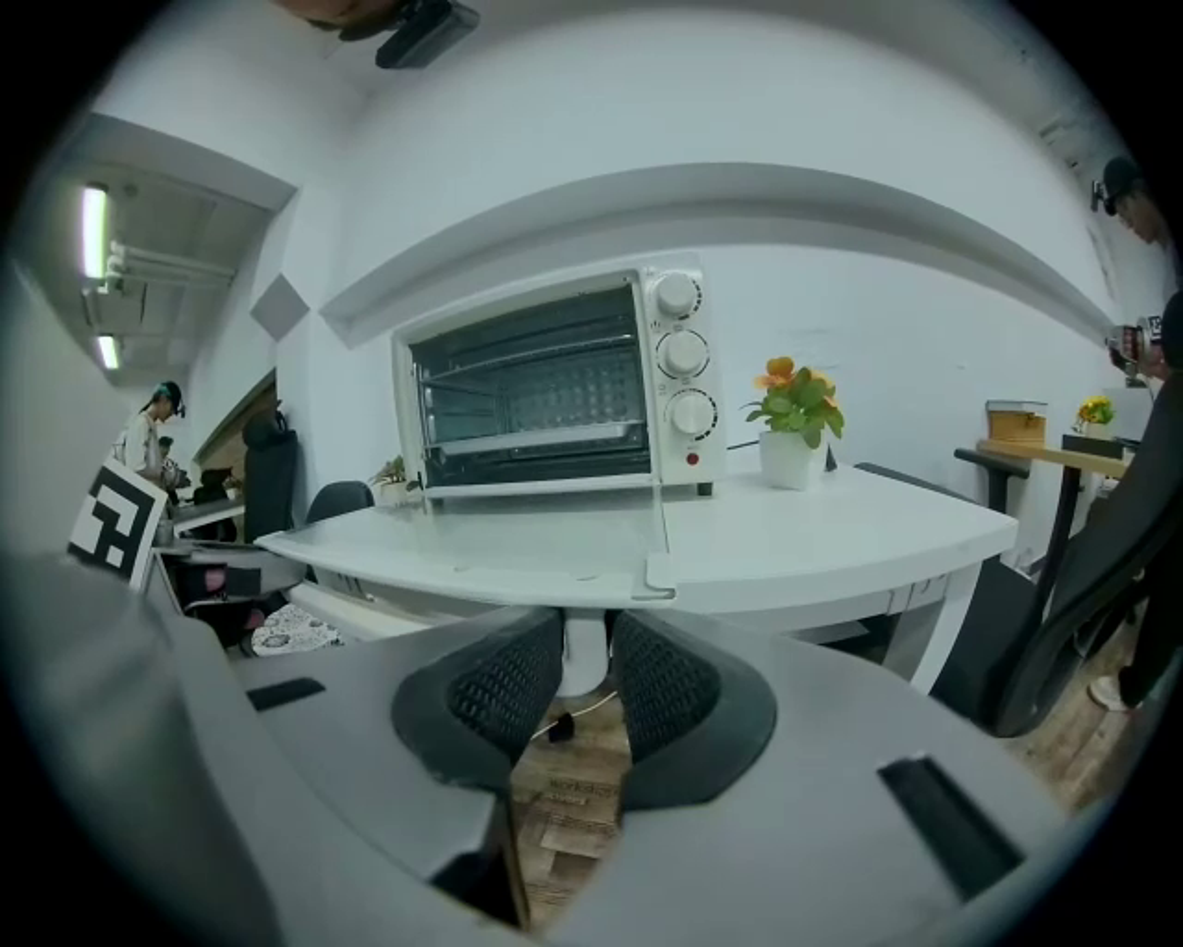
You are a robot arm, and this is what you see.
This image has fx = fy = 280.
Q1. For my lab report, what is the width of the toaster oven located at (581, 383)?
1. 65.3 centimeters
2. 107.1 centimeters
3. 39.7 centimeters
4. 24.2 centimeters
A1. 4

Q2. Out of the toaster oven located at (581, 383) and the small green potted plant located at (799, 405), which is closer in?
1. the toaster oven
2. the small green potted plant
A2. 2

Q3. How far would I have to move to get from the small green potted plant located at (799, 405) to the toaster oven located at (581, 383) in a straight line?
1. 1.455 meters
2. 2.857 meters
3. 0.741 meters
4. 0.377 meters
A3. 4

